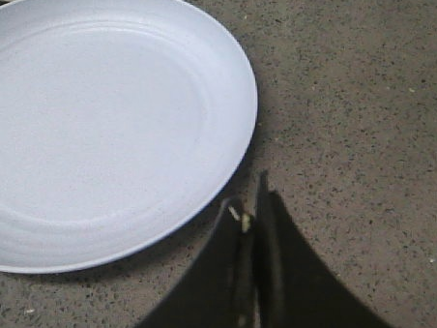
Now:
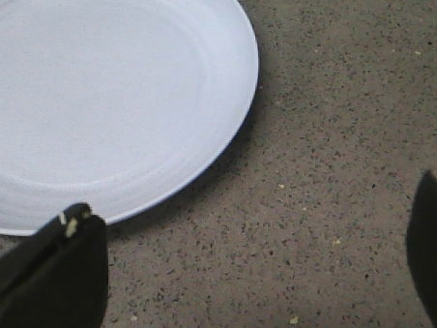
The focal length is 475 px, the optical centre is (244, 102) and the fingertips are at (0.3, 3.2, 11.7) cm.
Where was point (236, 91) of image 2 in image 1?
[235, 128]
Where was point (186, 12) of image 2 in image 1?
[187, 51]
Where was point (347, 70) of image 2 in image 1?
[343, 107]
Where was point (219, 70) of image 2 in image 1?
[219, 107]
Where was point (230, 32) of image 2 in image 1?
[230, 71]
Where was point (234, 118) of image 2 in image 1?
[233, 155]
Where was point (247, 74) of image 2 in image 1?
[246, 112]
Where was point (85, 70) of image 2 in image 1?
[88, 108]
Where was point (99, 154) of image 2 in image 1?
[100, 191]
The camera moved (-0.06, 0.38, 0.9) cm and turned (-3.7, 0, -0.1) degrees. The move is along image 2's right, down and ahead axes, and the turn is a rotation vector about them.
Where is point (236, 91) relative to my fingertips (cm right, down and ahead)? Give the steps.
In image 1: (235, 128)
Lens distortion: small
Without the rotation = (235, 128) rotated by (3.7, 0, 0.1) degrees = (235, 97)
Disparity in y = 97 - 91 = 6 px, too small to triangulate
Depth ≈ 29.8 cm
Right of the camera = (x - centre x) · depth / focal length = (236 - 244) · 29.8 / 475 = -0.5 cm
Down from the camera = (y - centre y) · depth / focal length = (91 - 102) · 29.8 / 475 = -0.7 cm
From the fingertips = (right, down, depth) - fingertips = (-0.5, -0.7, 29.8) - (0.3, 3.2, 11.7) = (-0.8, -3.9, 18.1) cm
Would the fingertips close on that exact spot? no
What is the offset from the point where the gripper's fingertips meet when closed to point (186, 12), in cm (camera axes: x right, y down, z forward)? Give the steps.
In image 1: (187, 51)
Lens distortion: small
Without the rotation = (187, 51) rotated by (3.7, 0, 0.1) degrees = (187, 20)
Disparity in y = 20 - 12 = 8 px, too small to triangulate
Depth ≈ 34.8 cm
Right of the camera = (x - centre x) · depth / focal length = (186 - 244) · 34.8 / 475 = -4.2 cm
Down from the camera = (y - centre y) · depth / focal length = (12 - 102) · 34.8 / 475 = -6.6 cm
From the fingertips = (right, down, depth) - fingertips = (-4.2, -6.6, 34.8) - (0.3, 3.2, 11.7) = (-4.5, -9.8, 23.1) cm
Would the fingertips close on that exact spot? no
